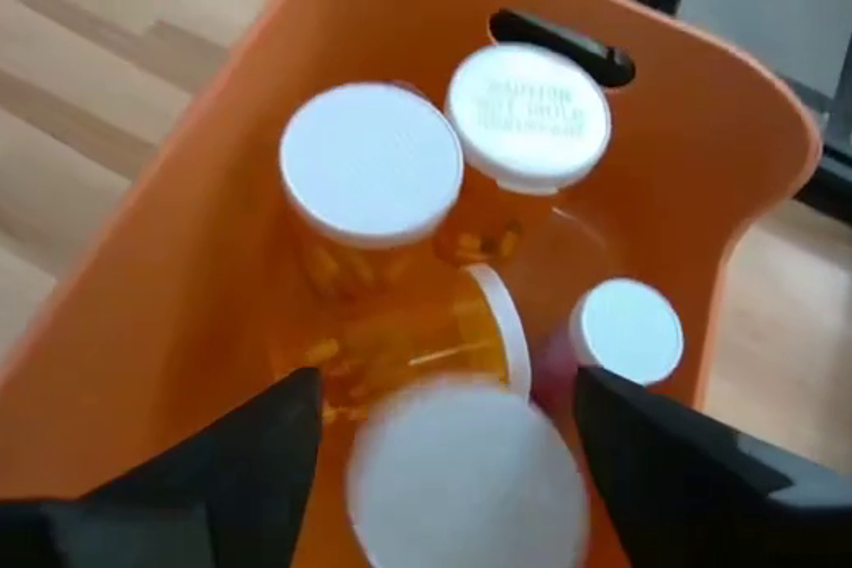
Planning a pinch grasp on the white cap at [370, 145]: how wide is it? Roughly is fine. Something like 41mm.
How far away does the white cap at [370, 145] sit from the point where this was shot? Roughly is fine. Roughly 123mm.
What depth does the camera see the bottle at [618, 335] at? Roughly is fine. About 150mm.
